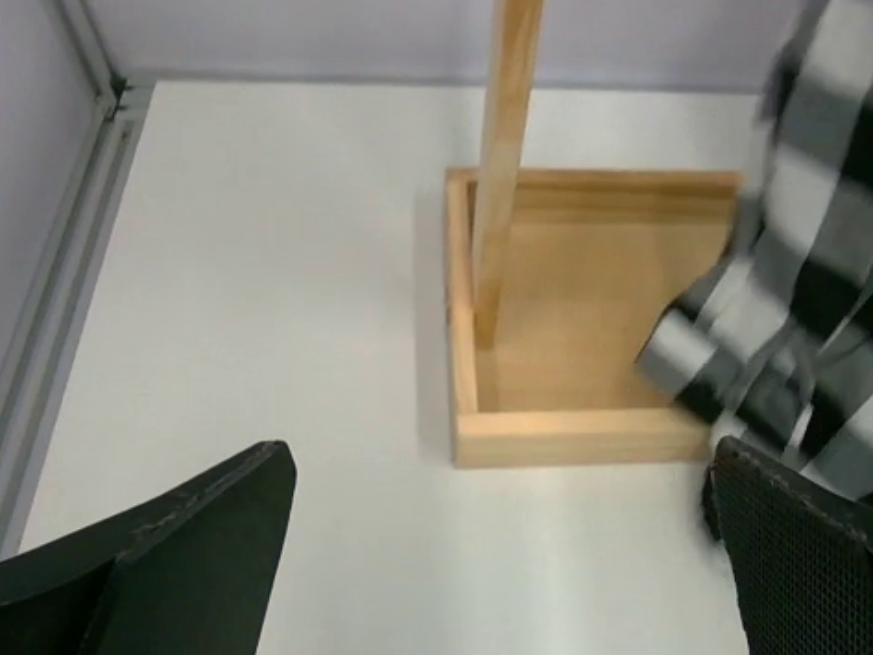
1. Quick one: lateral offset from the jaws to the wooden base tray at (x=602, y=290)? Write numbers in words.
Right eight centimetres.
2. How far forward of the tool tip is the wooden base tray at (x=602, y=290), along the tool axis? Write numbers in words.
Thirty-three centimetres.
